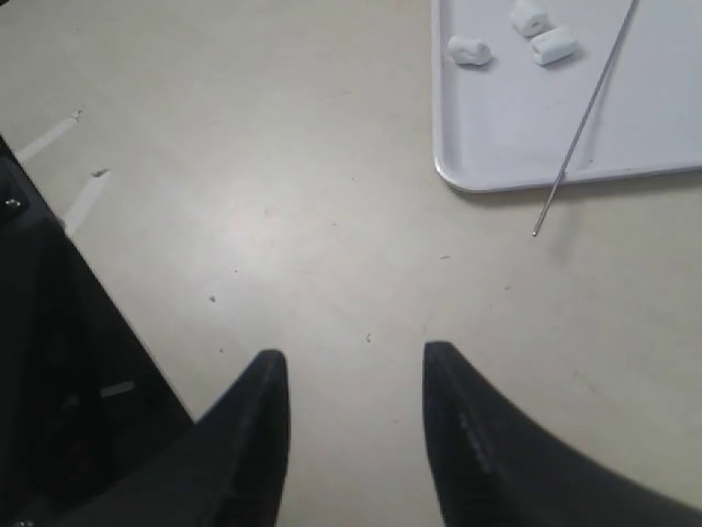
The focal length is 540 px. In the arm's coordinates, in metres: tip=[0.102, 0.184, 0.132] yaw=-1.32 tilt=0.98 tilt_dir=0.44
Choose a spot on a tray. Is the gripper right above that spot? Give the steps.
Tray: at (508, 114)
Going straight down, the gripper lands at: (434, 506)
Error right in the image ~ 0.067 m
Error up in the image ~ 0.235 m
Image right, in the arm's axes = (cos(yaw), sin(yaw)) = (cos(-1.32), sin(-1.32)) = (0.248, -0.969)
Image up, in the arm's axes = (-sin(yaw), cos(yaw)) = (0.969, 0.248)
Move = error right * image right + error up * image up = 0.067 * (0.248, -0.969) + 0.235 * (0.969, 0.248) = (0.244, -0.007) m
Target = tip + move = (0.102, 0.184) + (0.244, -0.007) = (0.346, 0.177) m
Length of the move = sqrt(0.244**2 + (-0.007)**2) = 0.244 m
Lined up (within 0.02 m)? 0.244 >= 0.02, so no
